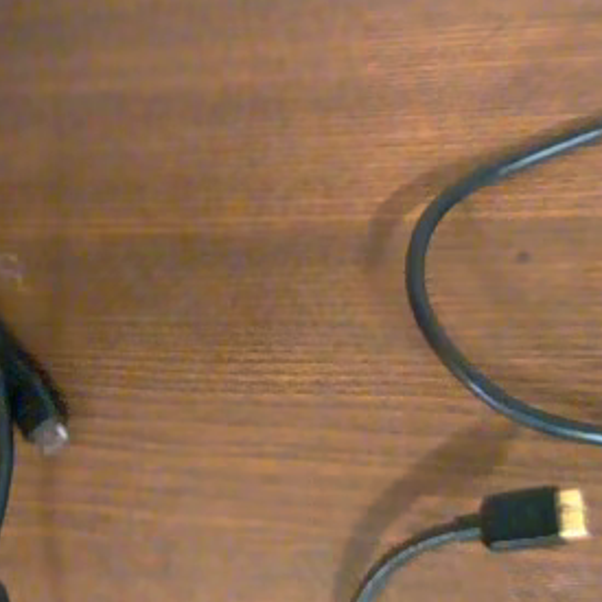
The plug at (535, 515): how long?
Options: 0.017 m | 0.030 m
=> 0.030 m
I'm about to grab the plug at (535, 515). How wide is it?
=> 0.016 m
